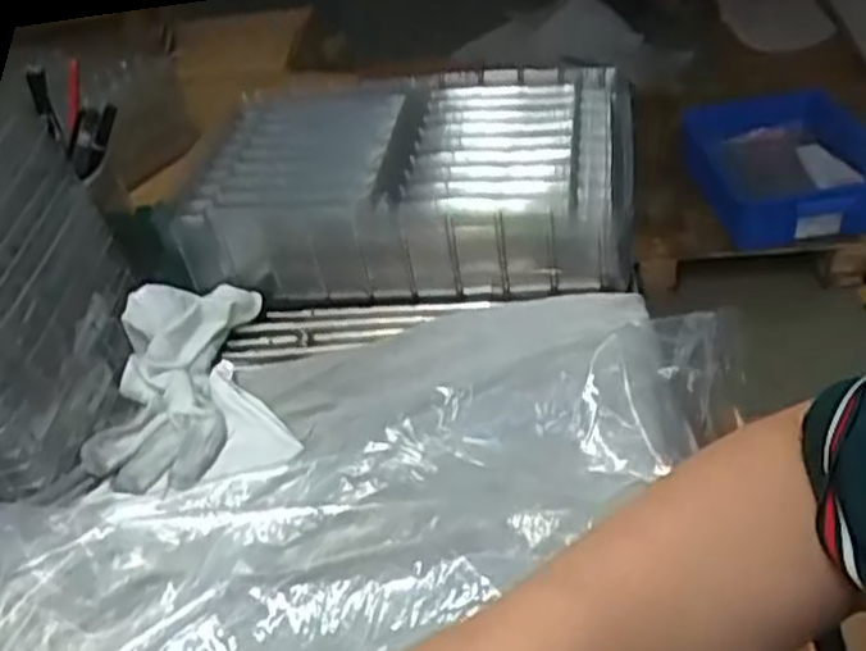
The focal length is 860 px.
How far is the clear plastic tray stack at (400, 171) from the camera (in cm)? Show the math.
Edge pixels: (178, 202), (634, 179)
Physical size ≈ 31.7 cm
Size in pixels = √((634 − 178)² + (202 − 179)²) = 457 px
Depth = focal length × physical size / size in pixels = 860 × 31.7 / 457 = 59.7 cm
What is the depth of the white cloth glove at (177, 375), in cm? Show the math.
Edge pixels: (81, 448), (300, 446)
Physical size ≈ 12.1 cm
Size in pixels = √((300 − 81)² + (448 − 446)²) = 219 px
Depth = focal length × physical size / size in pixels = 860 × 12.1 / 219 = 47.5 cm
